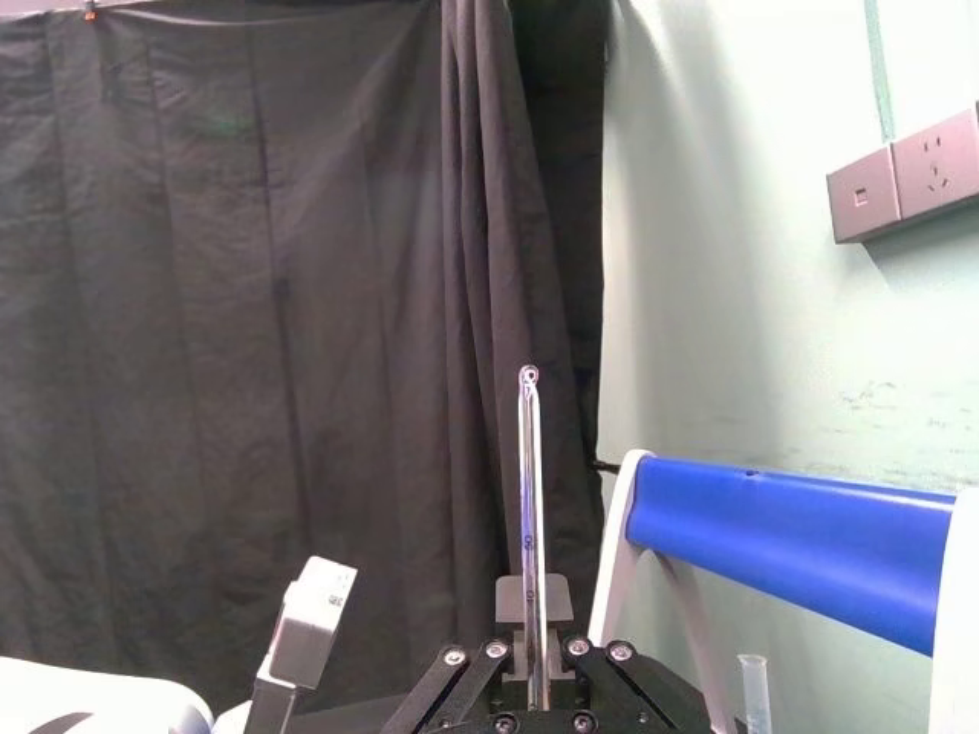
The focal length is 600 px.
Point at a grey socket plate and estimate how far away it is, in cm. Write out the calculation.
Location: (906, 172)
Endpoints: (894, 142), (923, 221)
Span in the image = √((923 - 894)² + (221 - 142)²) = 84 px
Real span ≈ 9.1 cm
Distance from the camera = focal length × real span / span in the image = 600 × 9.1 / 84 = 65.0 cm
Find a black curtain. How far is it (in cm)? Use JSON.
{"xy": [231, 384], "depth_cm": 113.5}
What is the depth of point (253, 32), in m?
1.17
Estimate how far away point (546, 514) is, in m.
0.88
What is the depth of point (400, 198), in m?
1.18
